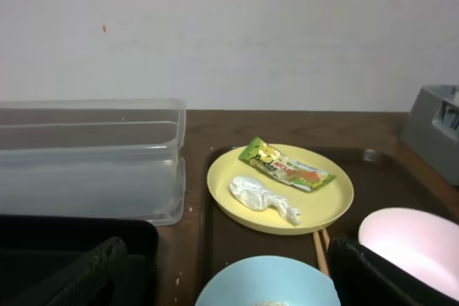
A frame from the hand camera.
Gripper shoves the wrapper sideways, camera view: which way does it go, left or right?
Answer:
right
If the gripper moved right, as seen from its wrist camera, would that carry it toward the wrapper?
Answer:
yes
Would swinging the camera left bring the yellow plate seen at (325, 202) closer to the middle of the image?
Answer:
no
